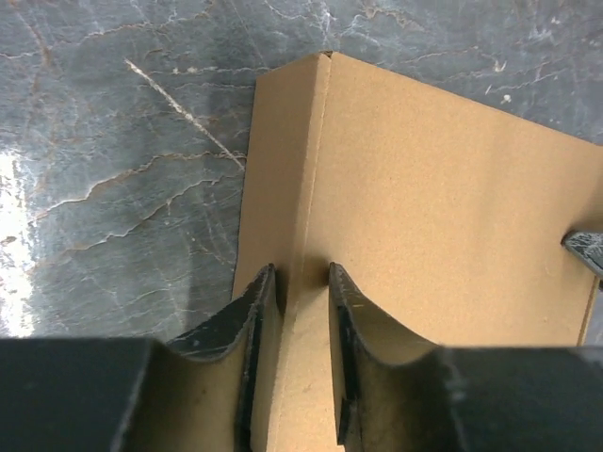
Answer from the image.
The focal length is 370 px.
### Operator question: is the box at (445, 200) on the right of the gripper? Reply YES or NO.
YES.

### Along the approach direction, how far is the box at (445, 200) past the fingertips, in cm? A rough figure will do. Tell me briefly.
The gripper's remaining advance to be level with the box at (445, 200) is 4 centimetres.

